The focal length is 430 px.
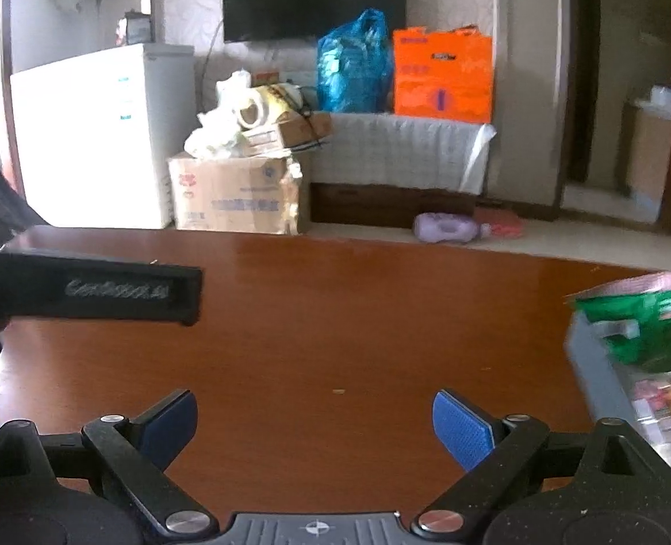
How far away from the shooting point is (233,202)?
65.11 inches

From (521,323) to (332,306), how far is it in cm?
20.4

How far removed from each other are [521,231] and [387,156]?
0.765m

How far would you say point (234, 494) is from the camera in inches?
9.41

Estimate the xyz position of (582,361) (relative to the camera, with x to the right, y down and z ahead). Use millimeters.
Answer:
(226, 78, 338)

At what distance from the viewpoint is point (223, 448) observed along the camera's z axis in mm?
274

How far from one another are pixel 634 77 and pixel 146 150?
3.844 metres

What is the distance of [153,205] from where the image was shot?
1892 mm

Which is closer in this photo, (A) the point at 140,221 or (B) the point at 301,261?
(B) the point at 301,261

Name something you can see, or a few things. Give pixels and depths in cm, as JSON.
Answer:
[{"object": "grey tray", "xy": [601, 382], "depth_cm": 29.0}, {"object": "green snack bag", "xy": [653, 321], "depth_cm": 24.8}, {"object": "brown table", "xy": [308, 313], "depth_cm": 44.0}]

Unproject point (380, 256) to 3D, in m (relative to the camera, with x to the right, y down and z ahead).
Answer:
(0.060, -0.021, 0.567)

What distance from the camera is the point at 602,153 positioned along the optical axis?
10.318ft

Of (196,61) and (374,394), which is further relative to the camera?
(196,61)

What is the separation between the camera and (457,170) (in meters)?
1.832

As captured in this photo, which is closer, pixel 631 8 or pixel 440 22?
pixel 440 22

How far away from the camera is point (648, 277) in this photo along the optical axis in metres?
0.260

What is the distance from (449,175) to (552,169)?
76.4 cm

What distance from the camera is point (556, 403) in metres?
0.309
